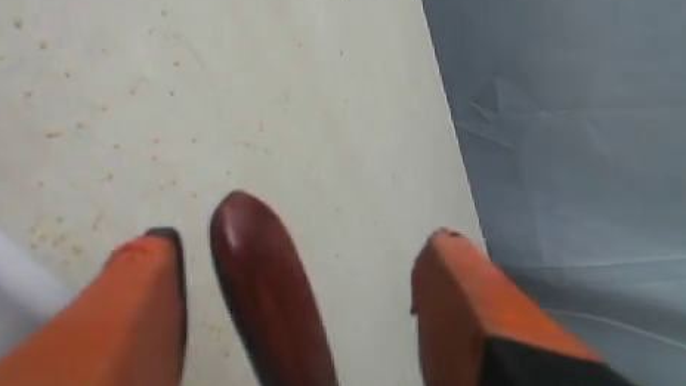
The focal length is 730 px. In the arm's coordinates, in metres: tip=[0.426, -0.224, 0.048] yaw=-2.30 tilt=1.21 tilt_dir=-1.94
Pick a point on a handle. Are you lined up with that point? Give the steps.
Handle: at (275, 314)
Where the gripper would land if lowered vertically: (27, 247)
Gap right in the picture ~ -0.018 m, after correcting for the viewing angle (in raw pixels, the point is right of the landing spot)
Gap up in the picture ~ 0.001 m
Picture right, in the arm's axes = (cos(yaw), sin(yaw)) = (cos(-2.30), sin(-2.30)) = (-0.666, -0.746)
Picture up, in the arm's axes = (-sin(yaw), cos(yaw)) = (0.746, -0.666)
Move = gap right * picture right + gap up * picture up = -0.018 * (-0.666, -0.746) + 0.001 * (0.746, -0.666) = (0.013, 0.013) m
Goal = tip + move = (0.426, -0.224) + (0.013, 0.013) = (0.439, -0.211) m
Distance to move = sqrt(0.013**2 + 0.013**2) = 0.018 m
Lined up (within 0.02 m)? 0.018 < 0.02, so yes
